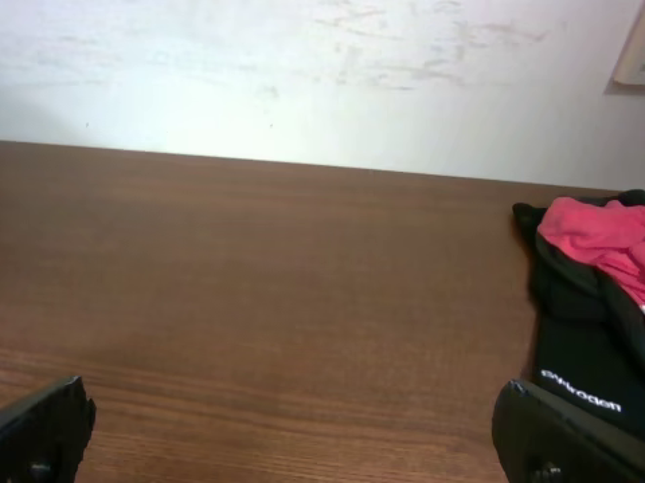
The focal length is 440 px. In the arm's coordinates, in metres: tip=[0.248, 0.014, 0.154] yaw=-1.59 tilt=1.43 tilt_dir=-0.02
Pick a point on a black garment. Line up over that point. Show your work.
Black garment: pixel (605, 366)
Where the gripper would land: below the picture
Offset right in the picture ≈ 0.237 m
Offset up in the picture ≈ 0.160 m
Picture right, in the arm's axes = (cos(yaw), sin(yaw)) = (cos(-1.59), sin(-1.59)) = (-0.019, -1.000)
Picture up, in the arm's axes = (-sin(yaw), cos(yaw)) = (1.000, -0.019)
Move = offset right × picture right + offset up × picture up = 0.237 × (-0.019, -1.000) + 0.160 × (1.000, -0.019) = (0.155, -0.240) m
Goal = tip + move = (0.248, 0.014) + (0.155, -0.240) = (0.403, -0.226) m
Length of the move = √(0.155² + (-0.240)²) = 0.286 m
Lined up to begin with (within 0.02 m)? 0.286 ≥ 0.02, so no
